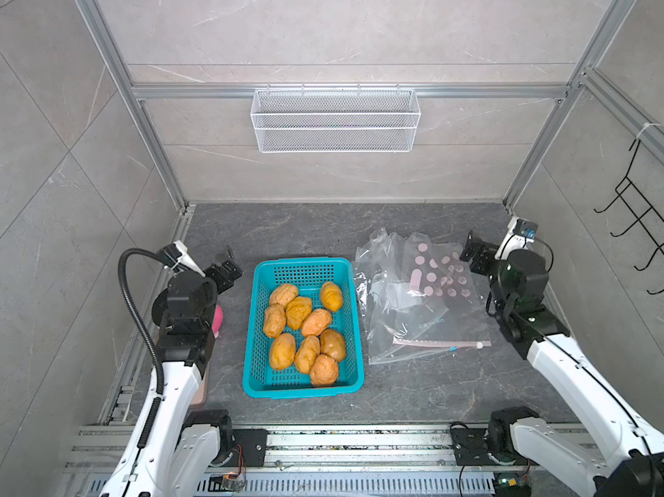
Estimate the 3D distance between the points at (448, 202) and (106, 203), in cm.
106.0
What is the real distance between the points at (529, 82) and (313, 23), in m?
0.60
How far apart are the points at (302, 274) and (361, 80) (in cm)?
55.7
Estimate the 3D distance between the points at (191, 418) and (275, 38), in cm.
86.6
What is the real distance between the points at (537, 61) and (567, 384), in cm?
80.9
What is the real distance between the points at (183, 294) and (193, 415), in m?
0.29
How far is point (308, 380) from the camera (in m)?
0.81
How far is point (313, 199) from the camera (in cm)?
126.2
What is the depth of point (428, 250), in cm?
100.4
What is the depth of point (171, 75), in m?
0.91
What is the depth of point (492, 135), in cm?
106.6
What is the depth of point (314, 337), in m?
0.86
